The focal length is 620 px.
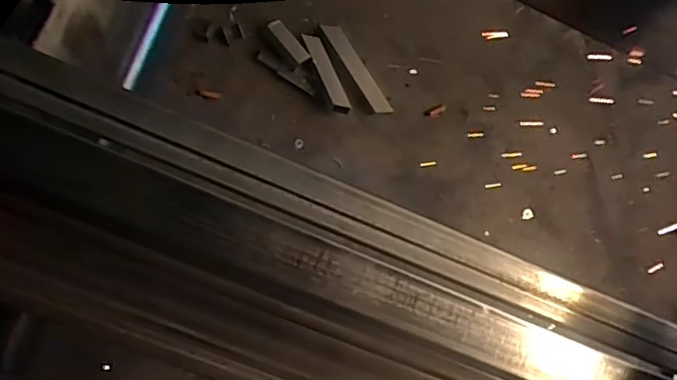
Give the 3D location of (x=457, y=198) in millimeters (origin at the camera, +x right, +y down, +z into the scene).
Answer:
(203, 15, 1055)

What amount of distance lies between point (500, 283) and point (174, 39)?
837 mm

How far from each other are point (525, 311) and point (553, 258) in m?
0.883

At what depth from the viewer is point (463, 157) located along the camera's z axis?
104.4 cm

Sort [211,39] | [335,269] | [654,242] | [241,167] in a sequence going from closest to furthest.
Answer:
[335,269], [241,167], [211,39], [654,242]

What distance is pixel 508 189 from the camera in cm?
106.2

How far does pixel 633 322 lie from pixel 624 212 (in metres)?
0.917

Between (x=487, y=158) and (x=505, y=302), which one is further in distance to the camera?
(x=487, y=158)

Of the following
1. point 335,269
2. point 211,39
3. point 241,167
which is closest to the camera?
point 335,269

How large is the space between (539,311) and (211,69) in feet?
2.708

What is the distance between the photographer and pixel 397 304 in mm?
207

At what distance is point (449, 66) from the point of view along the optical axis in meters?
1.055

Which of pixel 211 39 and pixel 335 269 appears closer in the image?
pixel 335 269

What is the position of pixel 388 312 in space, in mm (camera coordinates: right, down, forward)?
(17, 41, 208)

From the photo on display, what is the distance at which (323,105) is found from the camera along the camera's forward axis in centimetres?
101.2

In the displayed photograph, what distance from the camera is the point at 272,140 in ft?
3.213

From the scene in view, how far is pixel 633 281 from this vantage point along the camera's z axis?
108.5 centimetres

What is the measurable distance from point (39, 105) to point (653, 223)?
1078 millimetres

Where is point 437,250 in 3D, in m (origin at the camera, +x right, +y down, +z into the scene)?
(0.038, 0.023, 0.237)

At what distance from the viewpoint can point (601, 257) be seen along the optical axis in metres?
1.080

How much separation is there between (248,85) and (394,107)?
239 mm

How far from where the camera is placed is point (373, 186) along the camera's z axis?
1.034 meters

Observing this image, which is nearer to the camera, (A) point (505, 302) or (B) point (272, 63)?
(A) point (505, 302)
